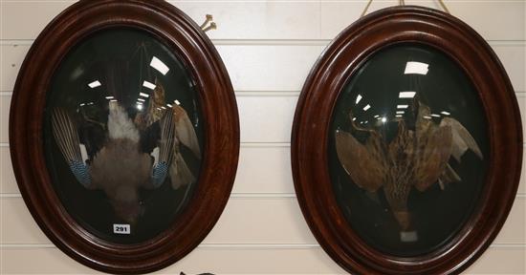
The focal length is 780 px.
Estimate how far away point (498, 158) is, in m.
1.492
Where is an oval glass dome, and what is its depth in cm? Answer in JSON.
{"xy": [123, 135], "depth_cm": 148.7}
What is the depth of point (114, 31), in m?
1.498
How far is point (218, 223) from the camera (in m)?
1.519
